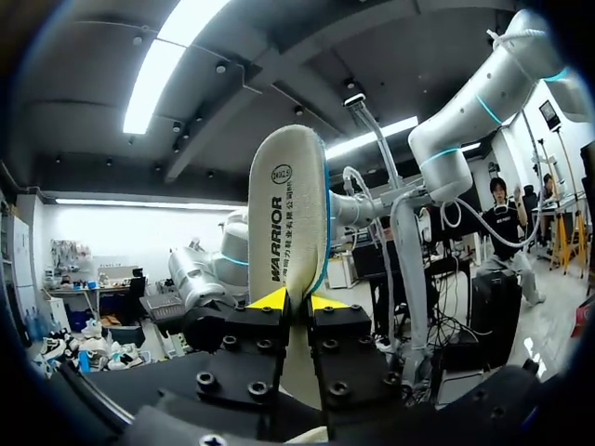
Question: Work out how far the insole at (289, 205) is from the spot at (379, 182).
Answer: 5.471 m

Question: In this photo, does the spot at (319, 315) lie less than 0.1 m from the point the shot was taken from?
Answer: yes

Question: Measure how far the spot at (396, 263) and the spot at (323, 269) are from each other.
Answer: 1.252 m

